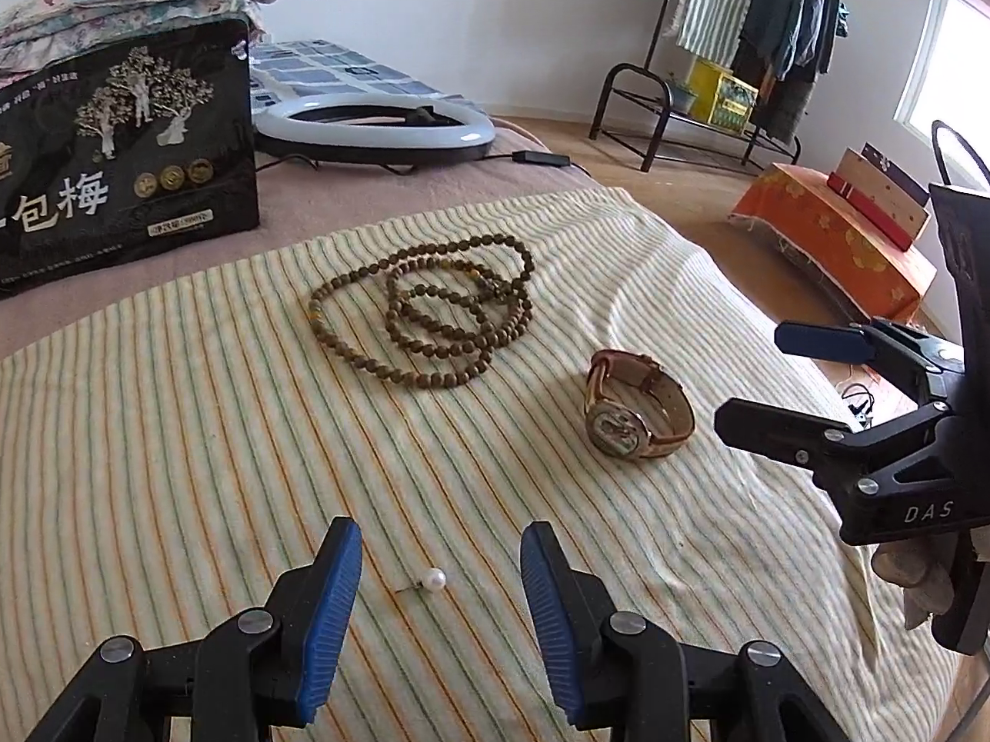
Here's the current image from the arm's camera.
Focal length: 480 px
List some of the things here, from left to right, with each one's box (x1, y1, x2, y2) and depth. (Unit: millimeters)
1. white ring light: [254, 92, 495, 164], 353 mm
2. brown bead necklace: [308, 234, 535, 389], 267 mm
3. white pearl earring: [395, 567, 447, 594], 162 mm
4. brown leather watch: [585, 350, 695, 460], 233 mm
5. yellow box: [688, 58, 758, 133], 1444 mm

